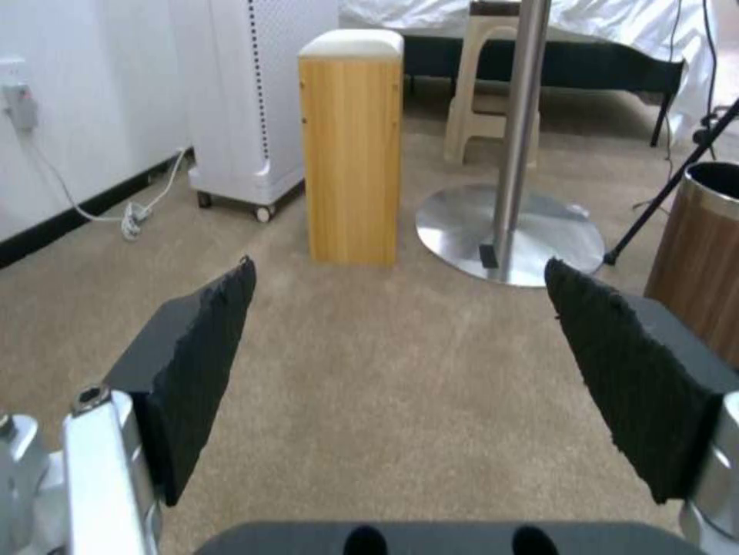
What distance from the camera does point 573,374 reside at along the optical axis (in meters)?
0.732

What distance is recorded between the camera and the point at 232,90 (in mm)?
1077

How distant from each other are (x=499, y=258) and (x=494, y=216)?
17.5 cm

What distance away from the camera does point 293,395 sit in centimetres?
70.4

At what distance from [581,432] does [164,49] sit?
164.6 cm

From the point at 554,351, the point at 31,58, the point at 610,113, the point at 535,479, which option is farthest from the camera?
the point at 610,113

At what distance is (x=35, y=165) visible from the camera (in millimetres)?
1086

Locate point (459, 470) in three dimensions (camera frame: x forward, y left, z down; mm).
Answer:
(591, -143, 234)

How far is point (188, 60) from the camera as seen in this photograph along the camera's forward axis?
1.096m

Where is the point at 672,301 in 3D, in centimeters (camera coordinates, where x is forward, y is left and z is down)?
(75.8, -62.1, 4.3)

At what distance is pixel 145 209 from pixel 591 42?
6.452 feet

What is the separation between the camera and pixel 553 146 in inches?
69.52

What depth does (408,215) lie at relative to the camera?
1.241m

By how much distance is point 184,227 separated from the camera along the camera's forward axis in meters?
1.193

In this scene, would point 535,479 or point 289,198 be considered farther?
point 289,198

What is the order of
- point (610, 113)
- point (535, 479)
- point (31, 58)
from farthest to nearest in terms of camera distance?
point (610, 113) → point (31, 58) → point (535, 479)

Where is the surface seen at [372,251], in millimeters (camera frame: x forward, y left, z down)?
(1006, -9, -45)

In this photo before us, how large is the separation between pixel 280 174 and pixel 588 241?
0.950 m

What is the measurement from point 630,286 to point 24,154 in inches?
65.54

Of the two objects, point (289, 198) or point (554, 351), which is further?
point (289, 198)

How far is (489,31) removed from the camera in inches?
58.17

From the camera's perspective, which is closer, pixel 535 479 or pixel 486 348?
pixel 535 479

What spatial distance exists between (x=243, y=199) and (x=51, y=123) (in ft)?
1.875
